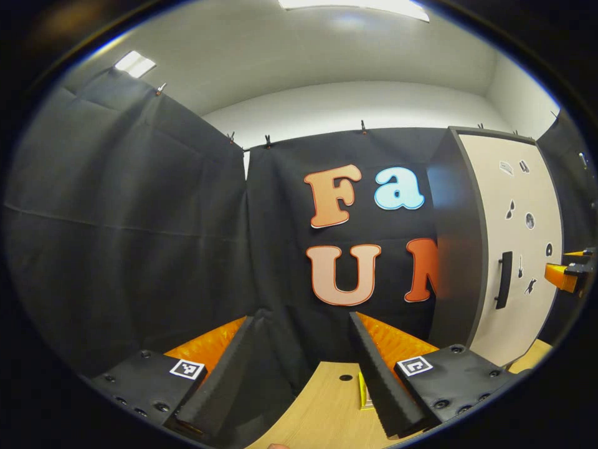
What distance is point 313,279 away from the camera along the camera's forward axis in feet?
3.070

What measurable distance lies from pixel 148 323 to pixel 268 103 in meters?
1.735

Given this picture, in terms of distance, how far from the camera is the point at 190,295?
1.784ft

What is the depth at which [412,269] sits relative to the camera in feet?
2.533

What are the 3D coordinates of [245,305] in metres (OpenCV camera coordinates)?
(-0.253, 0.429, 0.841)

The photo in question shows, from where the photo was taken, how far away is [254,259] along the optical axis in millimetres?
980

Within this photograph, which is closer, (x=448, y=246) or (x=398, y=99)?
(x=448, y=246)

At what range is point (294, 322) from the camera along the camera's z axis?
93.4 centimetres

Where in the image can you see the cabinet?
(515, 243)

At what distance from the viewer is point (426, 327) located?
0.684m

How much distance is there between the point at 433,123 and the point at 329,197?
3.198 feet

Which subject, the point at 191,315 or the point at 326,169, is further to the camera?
the point at 326,169

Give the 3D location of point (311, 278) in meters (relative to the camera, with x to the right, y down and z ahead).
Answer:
(0.060, 0.300, 0.941)

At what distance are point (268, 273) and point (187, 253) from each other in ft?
1.540

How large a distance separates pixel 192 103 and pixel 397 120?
74.01 inches

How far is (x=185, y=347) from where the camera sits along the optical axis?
0.084m

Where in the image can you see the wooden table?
[325, 411]

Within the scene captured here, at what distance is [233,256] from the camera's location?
2.783 feet

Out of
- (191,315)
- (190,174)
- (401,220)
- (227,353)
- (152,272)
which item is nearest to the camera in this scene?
(227,353)
